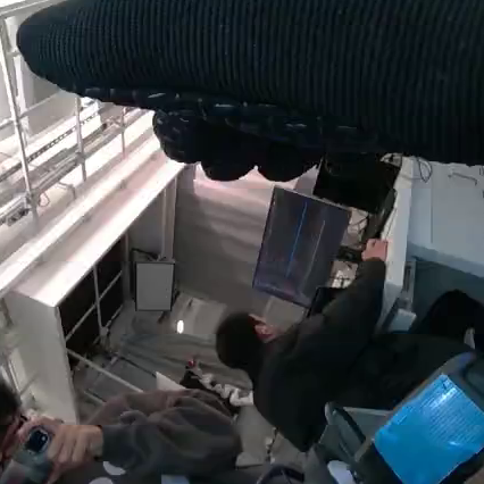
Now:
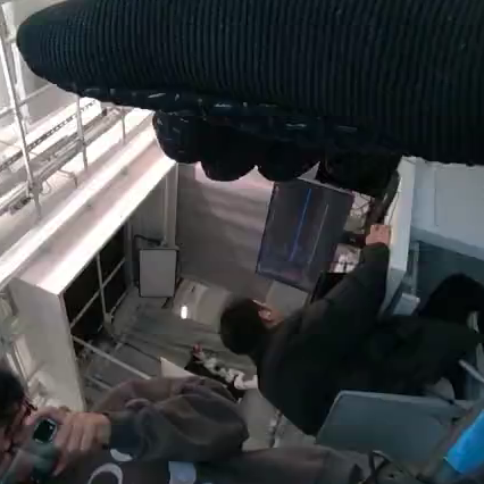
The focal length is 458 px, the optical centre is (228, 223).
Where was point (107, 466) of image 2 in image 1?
[100, 480]
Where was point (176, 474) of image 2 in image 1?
out of view
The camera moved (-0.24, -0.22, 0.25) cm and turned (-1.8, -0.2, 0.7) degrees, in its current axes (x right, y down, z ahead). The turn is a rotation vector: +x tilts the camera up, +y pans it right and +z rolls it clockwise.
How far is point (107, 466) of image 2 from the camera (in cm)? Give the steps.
Same point in image 1: (100, 480)
Lens distortion: small
Without the rotation = (100, 480) rotated by (1.8, 0.2, -0.7) degrees = (107, 463)
Shift in y = 463 - 466 = -3 px, too small to triangulate
Estimated depth ~ 65.3 cm
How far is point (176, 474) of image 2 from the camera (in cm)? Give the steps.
Same point in image 1: out of view, so can't triangulate
Estimated depth ~ 70.8 cm
